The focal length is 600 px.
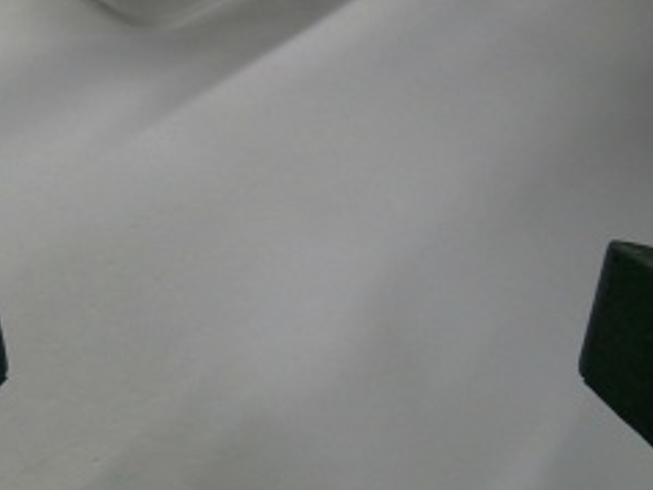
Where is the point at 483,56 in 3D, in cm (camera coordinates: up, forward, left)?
(7.2, 24.0, -5.9)

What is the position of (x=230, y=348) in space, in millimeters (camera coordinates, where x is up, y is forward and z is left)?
(-26, 149, 25)

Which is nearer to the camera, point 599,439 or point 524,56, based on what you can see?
point 599,439

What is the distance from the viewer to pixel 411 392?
15.0 centimetres

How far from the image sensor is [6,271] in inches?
6.00

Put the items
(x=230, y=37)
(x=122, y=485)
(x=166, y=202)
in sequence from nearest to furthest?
1. (x=122, y=485)
2. (x=166, y=202)
3. (x=230, y=37)

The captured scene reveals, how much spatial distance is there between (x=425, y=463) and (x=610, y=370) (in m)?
0.06

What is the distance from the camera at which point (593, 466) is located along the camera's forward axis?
14.5cm

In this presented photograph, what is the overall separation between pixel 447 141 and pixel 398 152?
0.73 inches

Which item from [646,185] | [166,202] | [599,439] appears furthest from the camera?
[646,185]

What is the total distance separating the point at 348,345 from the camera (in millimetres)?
155

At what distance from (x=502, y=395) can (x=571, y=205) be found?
0.07 meters

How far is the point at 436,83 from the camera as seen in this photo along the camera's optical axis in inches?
8.91

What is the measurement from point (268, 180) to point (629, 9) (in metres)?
0.18

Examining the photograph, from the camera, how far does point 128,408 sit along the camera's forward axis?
135 mm

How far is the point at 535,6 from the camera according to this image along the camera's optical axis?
10.49 inches

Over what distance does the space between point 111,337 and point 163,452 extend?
0.110ft

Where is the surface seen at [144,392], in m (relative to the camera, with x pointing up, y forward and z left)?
(-0.036, 0.138, 0.044)

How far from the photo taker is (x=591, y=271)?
0.597 ft

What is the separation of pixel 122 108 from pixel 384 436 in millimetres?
135

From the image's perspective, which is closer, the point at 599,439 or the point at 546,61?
the point at 599,439

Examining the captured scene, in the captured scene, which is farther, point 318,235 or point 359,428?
point 318,235

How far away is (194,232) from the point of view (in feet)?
0.56
